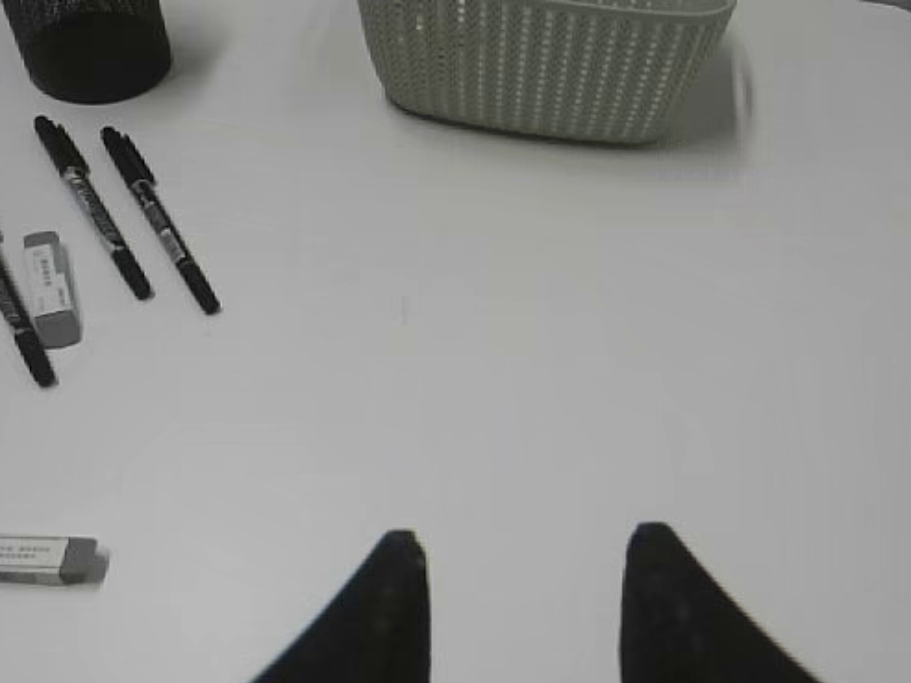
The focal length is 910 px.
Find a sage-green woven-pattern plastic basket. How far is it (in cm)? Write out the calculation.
Position in the image: (563, 69)
Endpoints: (376, 71), (697, 71)
Size in the image = 697 - 376 = 321 px
Physical size: about 16.8 cm
Distance = focal length * physical size / size in the image = 910 * 16.8 / 321 = 47.6 cm
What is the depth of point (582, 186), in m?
0.487
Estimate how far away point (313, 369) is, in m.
0.397
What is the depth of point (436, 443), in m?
0.381
